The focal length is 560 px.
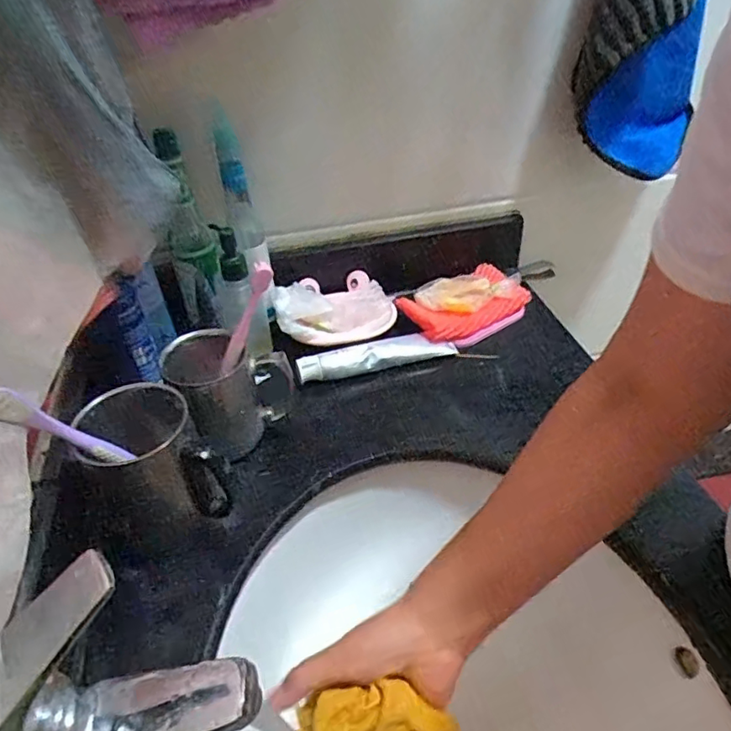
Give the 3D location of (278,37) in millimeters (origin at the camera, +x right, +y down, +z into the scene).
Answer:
(-76, -285, 483)

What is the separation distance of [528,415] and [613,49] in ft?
1.228

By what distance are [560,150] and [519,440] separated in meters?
0.391

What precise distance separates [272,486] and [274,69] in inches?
15.49

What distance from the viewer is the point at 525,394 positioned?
0.584 meters

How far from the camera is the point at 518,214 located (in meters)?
0.730

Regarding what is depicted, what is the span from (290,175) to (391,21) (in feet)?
0.664

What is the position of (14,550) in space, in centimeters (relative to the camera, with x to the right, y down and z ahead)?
(-19.6, 10.4, 31.1)

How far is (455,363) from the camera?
627 mm

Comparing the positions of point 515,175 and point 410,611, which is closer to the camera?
point 410,611

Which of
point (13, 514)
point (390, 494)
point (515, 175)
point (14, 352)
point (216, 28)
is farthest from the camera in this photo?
point (515, 175)

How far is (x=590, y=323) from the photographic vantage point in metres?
0.956

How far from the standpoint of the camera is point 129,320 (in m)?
0.526

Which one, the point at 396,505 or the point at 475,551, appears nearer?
the point at 475,551

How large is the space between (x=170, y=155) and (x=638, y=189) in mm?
607

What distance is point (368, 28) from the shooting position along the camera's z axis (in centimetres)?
55.2

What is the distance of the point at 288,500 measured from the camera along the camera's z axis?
0.491m

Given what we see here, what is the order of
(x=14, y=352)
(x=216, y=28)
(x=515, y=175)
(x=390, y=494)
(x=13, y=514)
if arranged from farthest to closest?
(x=515, y=175), (x=390, y=494), (x=216, y=28), (x=14, y=352), (x=13, y=514)

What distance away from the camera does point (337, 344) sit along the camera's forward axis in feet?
2.062

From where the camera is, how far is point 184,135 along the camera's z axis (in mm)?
499

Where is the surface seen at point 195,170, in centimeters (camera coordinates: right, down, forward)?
(-16.5, -18.9, 53.9)

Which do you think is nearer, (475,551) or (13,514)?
(13,514)

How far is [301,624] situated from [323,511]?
4.66 inches
